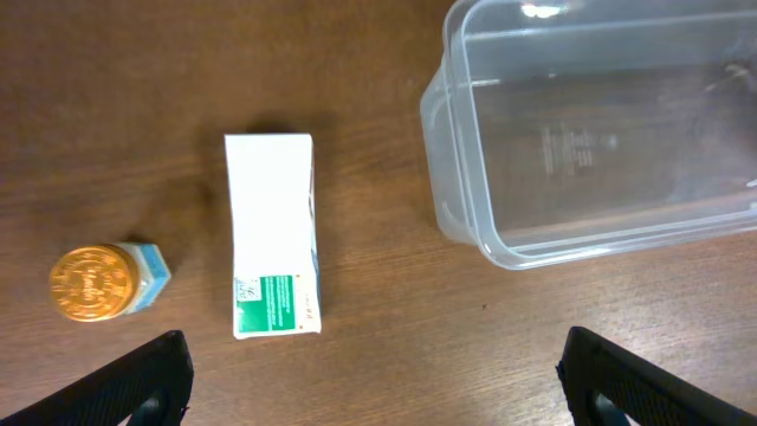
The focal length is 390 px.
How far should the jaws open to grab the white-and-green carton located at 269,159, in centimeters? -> 4.7
